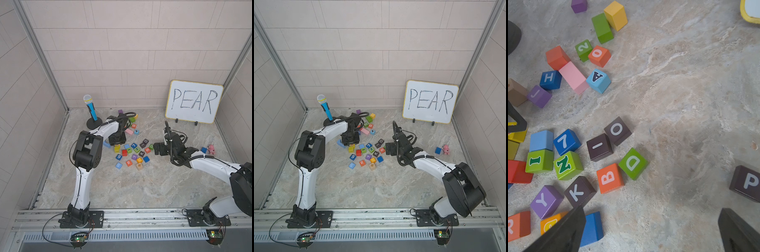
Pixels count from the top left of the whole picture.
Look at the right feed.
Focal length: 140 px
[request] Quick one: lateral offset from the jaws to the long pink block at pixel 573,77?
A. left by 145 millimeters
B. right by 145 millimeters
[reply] A
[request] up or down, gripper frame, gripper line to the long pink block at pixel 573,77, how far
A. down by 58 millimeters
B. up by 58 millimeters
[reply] B
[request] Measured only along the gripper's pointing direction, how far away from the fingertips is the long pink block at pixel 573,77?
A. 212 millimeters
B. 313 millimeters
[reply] A
